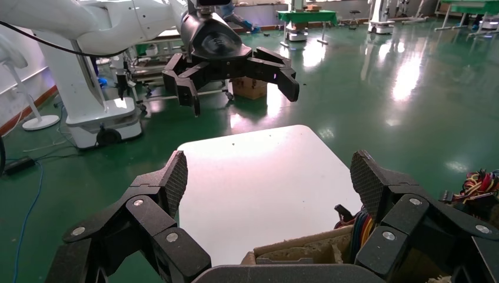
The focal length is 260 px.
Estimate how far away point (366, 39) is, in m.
5.516
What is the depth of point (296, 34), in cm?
543.7
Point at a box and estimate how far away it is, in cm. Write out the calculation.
Location: (248, 88)
Opposite edges: (232, 83), (266, 92)
Apparent span = sqrt((266 - 232)^2 + (92 - 83)^2) = 35 px
Actual span ≈ 41.9 cm
Distance from the camera = focal length * actual span / apparent span = 260 * 41.9 / 35 = 311.3 cm
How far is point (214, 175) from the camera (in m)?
0.881
